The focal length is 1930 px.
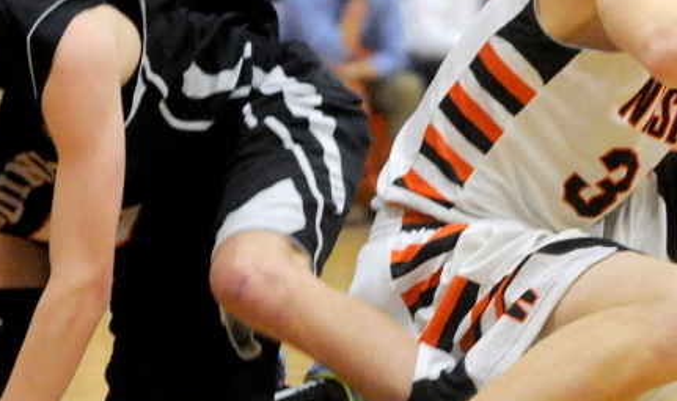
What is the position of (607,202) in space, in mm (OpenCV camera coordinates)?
(523, 3, 3737)

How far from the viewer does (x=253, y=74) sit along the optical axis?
395cm

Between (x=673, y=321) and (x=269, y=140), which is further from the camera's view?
(x=269, y=140)

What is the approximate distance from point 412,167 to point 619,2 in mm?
707

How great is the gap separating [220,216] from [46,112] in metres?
0.46

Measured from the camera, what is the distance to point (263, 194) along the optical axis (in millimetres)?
3671

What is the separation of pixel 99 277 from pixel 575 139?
936 millimetres

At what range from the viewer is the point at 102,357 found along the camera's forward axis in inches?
246

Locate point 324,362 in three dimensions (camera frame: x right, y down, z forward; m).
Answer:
(-0.03, 0.30, 3.54)

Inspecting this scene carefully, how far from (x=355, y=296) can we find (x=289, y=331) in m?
0.28

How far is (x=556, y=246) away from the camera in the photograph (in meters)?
3.45

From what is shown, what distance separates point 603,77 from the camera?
3576mm

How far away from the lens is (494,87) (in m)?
3.67

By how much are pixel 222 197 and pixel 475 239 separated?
543 millimetres

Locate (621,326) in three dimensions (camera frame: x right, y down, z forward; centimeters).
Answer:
(47, 21, 319)

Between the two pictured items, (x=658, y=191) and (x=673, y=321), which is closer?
(x=673, y=321)

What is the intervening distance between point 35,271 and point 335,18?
6.76 metres

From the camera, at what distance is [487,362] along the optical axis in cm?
337

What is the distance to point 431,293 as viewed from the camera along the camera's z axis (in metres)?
3.60

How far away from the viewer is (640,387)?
3.19 meters
